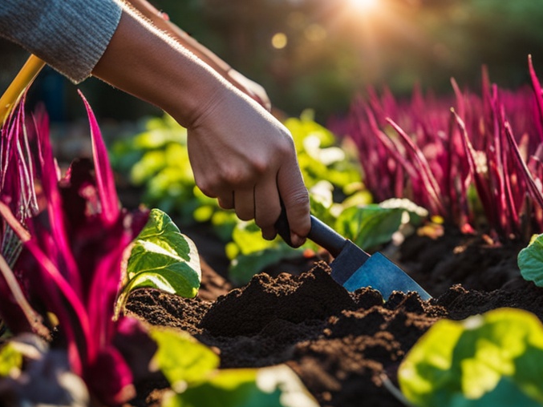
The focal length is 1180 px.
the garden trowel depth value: 122.3 cm
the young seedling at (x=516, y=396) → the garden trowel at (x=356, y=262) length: 46.9 cm
